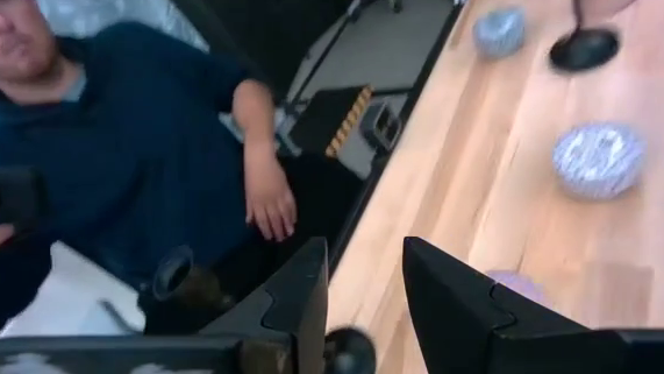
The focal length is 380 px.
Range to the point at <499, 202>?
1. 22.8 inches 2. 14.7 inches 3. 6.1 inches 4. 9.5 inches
2
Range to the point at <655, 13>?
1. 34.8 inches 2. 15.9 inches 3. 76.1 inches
2
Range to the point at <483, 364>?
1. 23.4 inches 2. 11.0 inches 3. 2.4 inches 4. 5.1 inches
3
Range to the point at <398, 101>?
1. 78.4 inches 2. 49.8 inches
1
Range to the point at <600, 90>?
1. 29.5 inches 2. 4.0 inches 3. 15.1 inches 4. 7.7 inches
3
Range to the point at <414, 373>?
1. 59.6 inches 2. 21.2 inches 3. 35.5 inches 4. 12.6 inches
4
